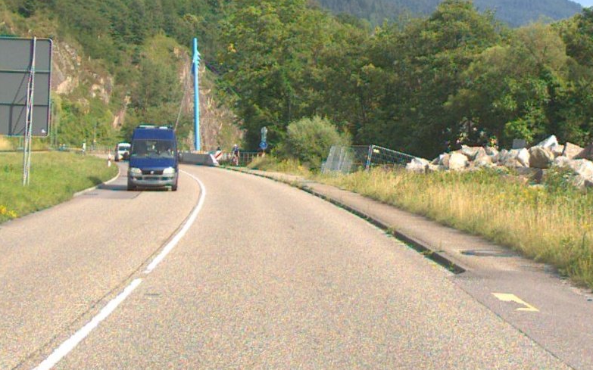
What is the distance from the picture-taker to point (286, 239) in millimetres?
22961

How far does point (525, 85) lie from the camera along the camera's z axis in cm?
7380

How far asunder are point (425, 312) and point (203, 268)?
5288mm

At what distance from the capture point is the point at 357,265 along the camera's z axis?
17.6 m

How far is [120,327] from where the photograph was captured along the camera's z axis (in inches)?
441

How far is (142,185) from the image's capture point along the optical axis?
49.1 meters

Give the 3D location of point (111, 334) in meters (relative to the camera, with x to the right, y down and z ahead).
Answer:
(-1.60, 1.24, 10.67)

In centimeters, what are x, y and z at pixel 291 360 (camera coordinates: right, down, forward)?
(-4, 128, 939)

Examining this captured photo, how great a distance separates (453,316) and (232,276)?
456 cm

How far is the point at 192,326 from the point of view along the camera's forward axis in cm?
1129

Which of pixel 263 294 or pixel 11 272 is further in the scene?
pixel 11 272

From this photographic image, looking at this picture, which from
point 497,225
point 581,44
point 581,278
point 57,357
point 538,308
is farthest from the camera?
point 581,44

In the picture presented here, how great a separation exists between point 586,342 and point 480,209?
13.8 metres

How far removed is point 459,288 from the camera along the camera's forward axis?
47.3 ft

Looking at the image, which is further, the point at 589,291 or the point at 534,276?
the point at 534,276

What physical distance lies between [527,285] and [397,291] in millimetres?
1903

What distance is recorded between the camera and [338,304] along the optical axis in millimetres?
12942

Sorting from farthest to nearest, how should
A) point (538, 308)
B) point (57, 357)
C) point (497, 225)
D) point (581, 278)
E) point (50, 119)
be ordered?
point (50, 119)
point (497, 225)
point (581, 278)
point (538, 308)
point (57, 357)

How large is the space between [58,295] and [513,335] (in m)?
5.50

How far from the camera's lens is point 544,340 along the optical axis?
1042cm

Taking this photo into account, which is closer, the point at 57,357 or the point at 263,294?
the point at 57,357

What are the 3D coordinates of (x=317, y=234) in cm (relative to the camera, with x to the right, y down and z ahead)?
(42, 94, 2409)

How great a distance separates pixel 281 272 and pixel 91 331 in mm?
5754
